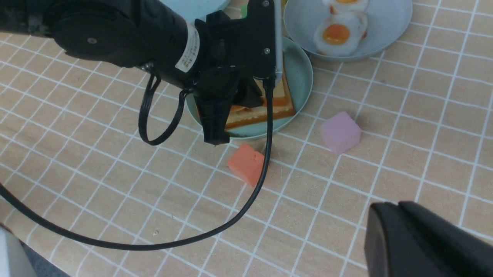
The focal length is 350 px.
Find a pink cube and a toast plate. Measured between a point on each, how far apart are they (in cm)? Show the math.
Pink cube: pixel (339, 129), depth ~ 41.8 cm
Toast plate: pixel (298, 68), depth ~ 50.7 cm
Offset across the image ~ 10.0 cm
Depth offset = 50.7 - 41.8 = 8.9 cm
Straight-line distance = sqrt(offset across the image**2 + depth offset**2) = sqrt(10.0**2 + 8.9**2) = 13.4 cm
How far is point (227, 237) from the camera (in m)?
0.42
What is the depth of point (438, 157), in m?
0.41
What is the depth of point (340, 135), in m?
0.41
